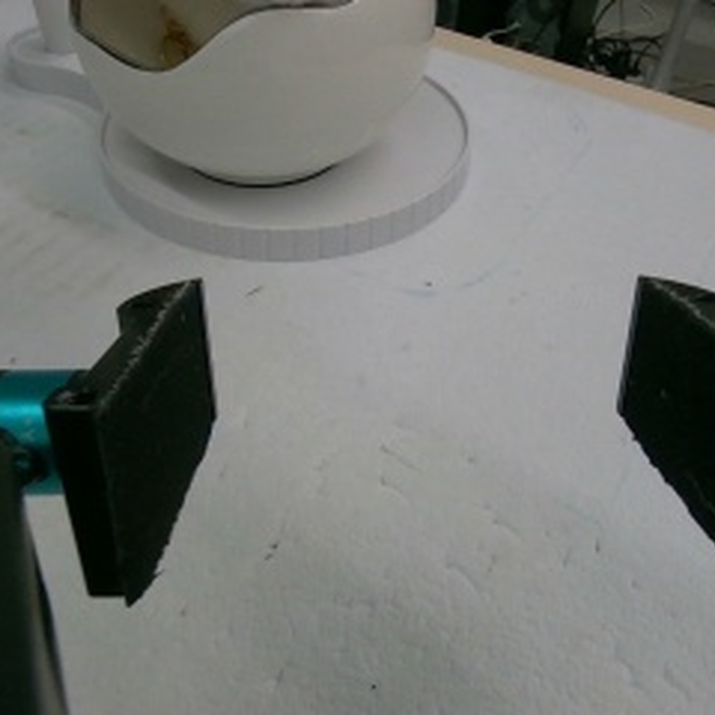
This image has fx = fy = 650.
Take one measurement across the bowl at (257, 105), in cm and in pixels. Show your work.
Actual size ≈ 11.4 cm
Opposite edges: (96, 92), (415, 92)
Size in the image = 415 − 96 = 319 px
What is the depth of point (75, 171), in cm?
28.6
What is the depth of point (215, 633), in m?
0.155
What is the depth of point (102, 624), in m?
0.155
